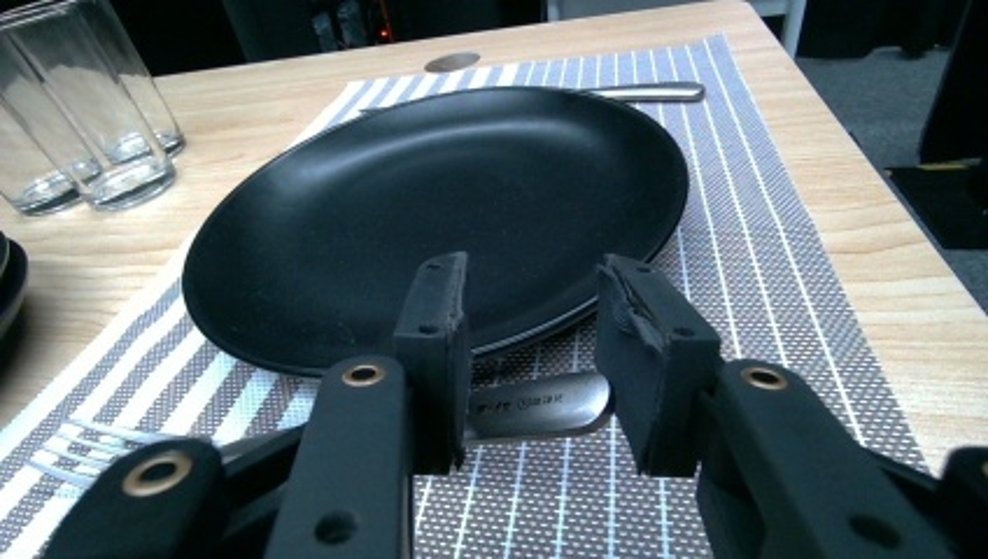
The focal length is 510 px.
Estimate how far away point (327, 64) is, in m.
0.512
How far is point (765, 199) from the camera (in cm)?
21.9
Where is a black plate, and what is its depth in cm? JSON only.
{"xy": [530, 178], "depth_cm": 24.7}
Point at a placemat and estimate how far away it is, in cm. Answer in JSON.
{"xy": [544, 497], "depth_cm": 13.6}
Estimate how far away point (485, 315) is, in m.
0.178
